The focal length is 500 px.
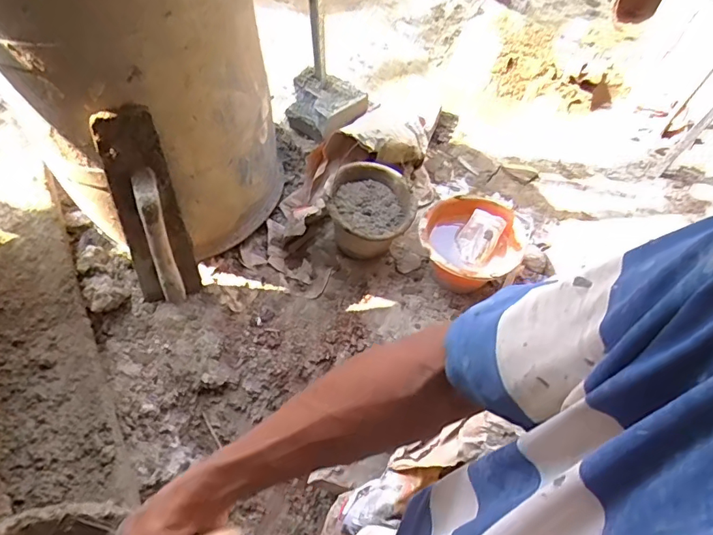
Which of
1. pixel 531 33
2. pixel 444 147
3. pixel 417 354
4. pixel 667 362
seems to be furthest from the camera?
pixel 531 33

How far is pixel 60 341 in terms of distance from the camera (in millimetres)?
1011

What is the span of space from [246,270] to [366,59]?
103.4 cm

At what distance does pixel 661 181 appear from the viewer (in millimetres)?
1557

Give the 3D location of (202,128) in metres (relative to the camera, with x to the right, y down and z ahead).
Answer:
(-0.311, -0.281, 1.002)

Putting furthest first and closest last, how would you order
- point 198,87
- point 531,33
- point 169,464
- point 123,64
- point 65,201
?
point 531,33 > point 65,201 > point 169,464 > point 198,87 > point 123,64

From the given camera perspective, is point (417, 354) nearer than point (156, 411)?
Yes

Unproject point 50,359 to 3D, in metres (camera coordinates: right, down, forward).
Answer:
(-0.608, 0.182, 0.987)

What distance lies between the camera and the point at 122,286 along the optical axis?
46.45 inches

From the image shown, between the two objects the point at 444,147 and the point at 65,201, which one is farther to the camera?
the point at 444,147

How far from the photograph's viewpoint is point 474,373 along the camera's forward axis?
12.62 inches

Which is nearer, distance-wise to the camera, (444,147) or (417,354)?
(417,354)

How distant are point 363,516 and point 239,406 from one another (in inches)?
19.59

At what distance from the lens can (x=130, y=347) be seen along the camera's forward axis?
3.660ft

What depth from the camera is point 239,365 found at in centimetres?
119.6

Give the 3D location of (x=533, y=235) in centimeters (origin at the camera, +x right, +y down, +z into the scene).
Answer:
(48.3, -8.8, 135.6)

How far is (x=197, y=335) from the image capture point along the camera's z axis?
1171 millimetres

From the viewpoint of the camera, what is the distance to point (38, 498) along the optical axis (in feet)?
2.760

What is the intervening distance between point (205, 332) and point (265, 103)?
562 millimetres

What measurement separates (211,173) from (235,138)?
94 mm

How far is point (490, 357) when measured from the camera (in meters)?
0.309

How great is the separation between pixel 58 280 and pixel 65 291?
0.135 feet

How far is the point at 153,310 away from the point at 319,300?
1.316 feet
